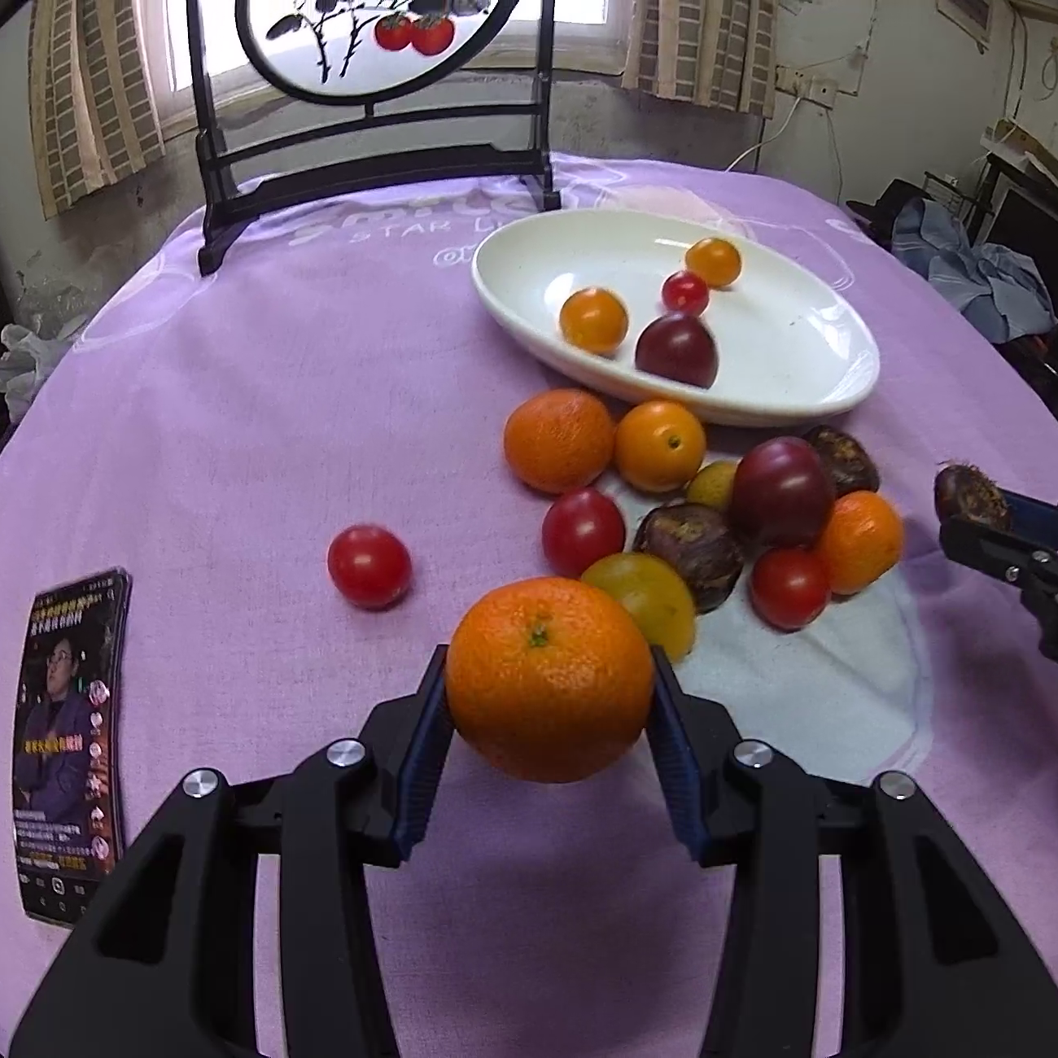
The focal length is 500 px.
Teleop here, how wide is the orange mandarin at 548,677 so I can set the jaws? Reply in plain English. The real-world width of the orange mandarin at 548,677 is close to 1.7 inches.
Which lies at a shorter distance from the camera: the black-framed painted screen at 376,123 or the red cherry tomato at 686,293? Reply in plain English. In the depth comparison of the black-framed painted screen at 376,123 and the red cherry tomato at 686,293, the closer one is the red cherry tomato.
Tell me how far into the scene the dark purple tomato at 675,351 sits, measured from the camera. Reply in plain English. The image puts the dark purple tomato at 675,351 at a depth of 8.2 inches.
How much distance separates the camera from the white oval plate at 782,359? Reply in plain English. The estimated depth of the white oval plate at 782,359 from the camera is 10.8 inches.
